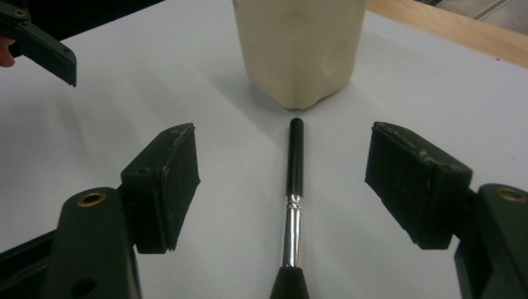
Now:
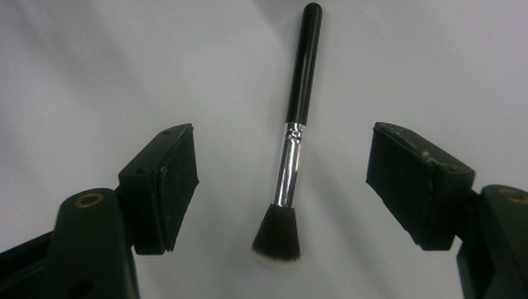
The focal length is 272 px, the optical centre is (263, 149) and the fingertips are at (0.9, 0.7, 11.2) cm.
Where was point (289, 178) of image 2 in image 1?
[293, 241]
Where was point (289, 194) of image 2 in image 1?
[295, 254]
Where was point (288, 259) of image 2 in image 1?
out of view
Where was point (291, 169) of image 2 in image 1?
[293, 232]
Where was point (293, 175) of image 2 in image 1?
[296, 237]
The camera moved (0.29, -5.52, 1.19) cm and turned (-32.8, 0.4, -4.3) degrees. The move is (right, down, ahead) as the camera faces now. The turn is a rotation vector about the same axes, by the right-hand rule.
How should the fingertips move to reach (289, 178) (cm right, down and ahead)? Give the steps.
Same point in image 1: (293, 241)
Lens distortion: small
With the camera's turn undone = (293, 241) rotated by (32.8, -0.4, 4.3) degrees = (289, 83)
Parallax in y = 83 - 178 = -95 px
Pixels from centre = 83 - 149 = -66 px
Depth = (focal length * move down - pixels from centre * move ahead) / parallax = (272 * (-5.52) - (-66) * 1.19) / (-95) = (-1501.44 - (-78.54)) / (-95) = -1422.9 / (-95) = 15.0 cm
Right of the camera = (x - centre x) * depth / focal length = (289 - 263) * 15.0 / 272 = 1.4 cm
Down from the camera = (y - centre y) * depth / focal length = (178 - 149) * 15.0 / 272 = 1.6 cm
Offset = (right, down, depth) - fingertips = (1.4, 1.6, 15.0) - (0.9, 0.7, 11.2) = (0.5, 0.9, 3.8) cm
Between the fingers? no
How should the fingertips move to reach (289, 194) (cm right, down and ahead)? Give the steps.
Same point in image 1: (295, 254)
Lens distortion: small
With the camera's turn undone = (295, 254) rotated by (32.8, -0.4, 4.3) degrees = (290, 95)
Parallax in y = 95 - 194 = -99 px
Pixels from centre = 95 - 149 = -54 px
Depth = (focal length * move down - pixels from centre * move ahead) / parallax = (272 * (-5.52) - (-54) * 1.19) / (-99) = (-1501.44 - (-64.26)) / (-99) = -1437.18 / (-99) = 14.5 cm
Right of the camera = (x - centre x) * depth / focal length = (289 - 263) * 14.5 / 272 = 1.4 cm
Down from the camera = (y - centre y) * depth / focal length = (194 - 149) * 14.5 / 272 = 2.4 cm
Offset = (right, down, depth) - fingertips = (1.4, 2.4, 14.5) - (0.9, 0.7, 11.2) = (0.5, 1.7, 3.3) cm
Between the fingers? no
